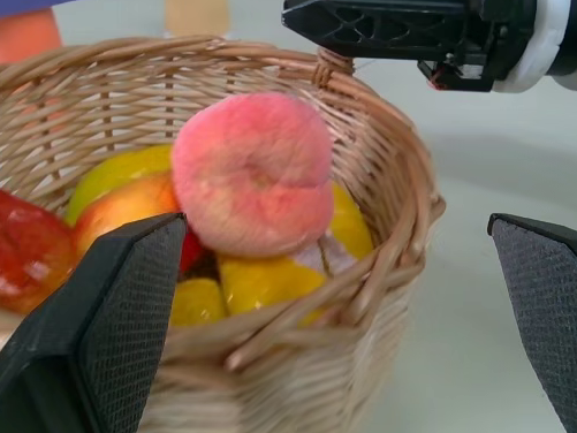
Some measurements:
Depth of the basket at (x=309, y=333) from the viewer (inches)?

4.4

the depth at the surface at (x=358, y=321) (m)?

0.119

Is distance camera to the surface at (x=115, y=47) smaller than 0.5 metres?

yes

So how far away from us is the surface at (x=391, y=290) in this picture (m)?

0.126

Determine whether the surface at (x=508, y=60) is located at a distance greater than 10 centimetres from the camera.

yes

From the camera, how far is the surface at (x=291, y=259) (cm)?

18.4

